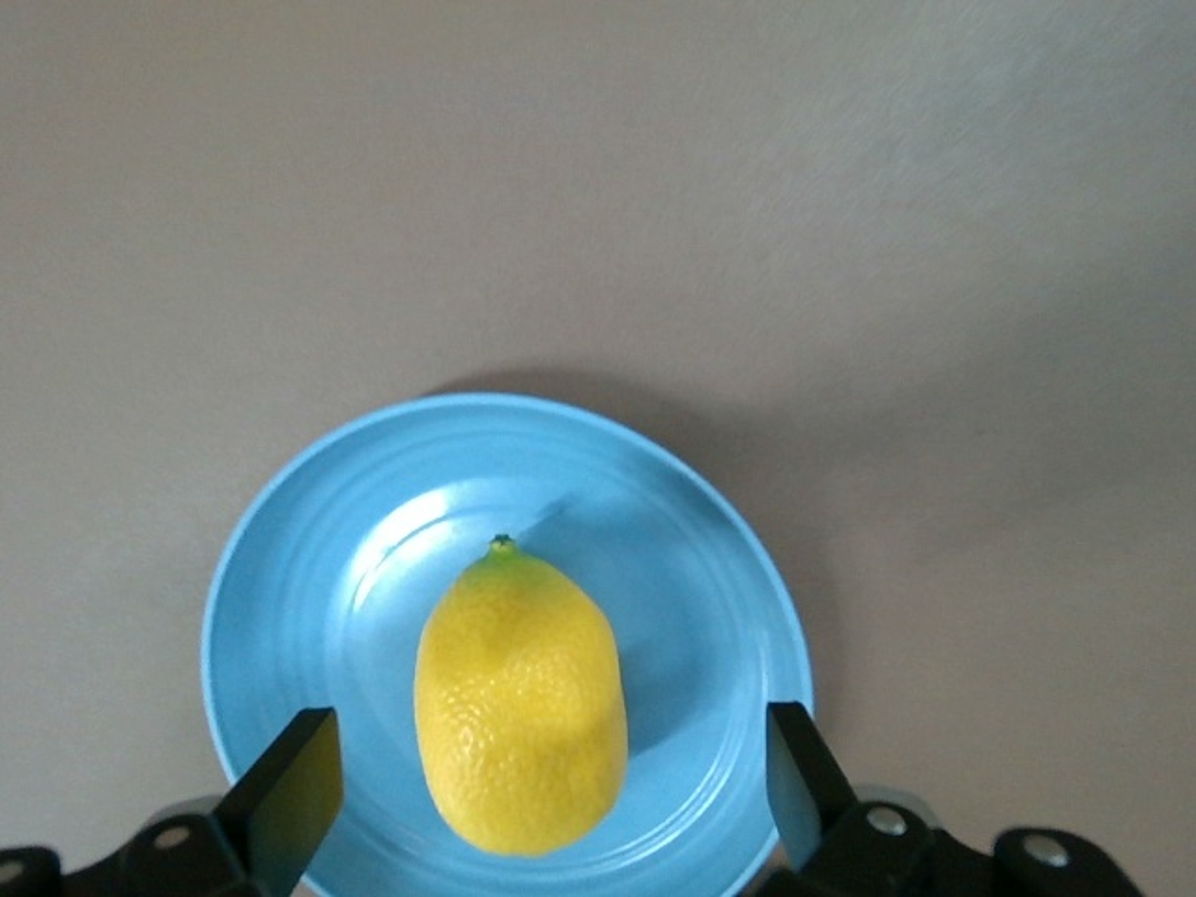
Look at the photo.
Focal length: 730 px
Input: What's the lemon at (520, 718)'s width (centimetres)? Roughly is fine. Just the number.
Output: 6
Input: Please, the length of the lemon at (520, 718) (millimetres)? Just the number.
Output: 81
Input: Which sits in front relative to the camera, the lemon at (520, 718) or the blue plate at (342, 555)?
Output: lemon
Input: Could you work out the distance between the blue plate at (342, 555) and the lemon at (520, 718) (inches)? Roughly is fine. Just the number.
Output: 4
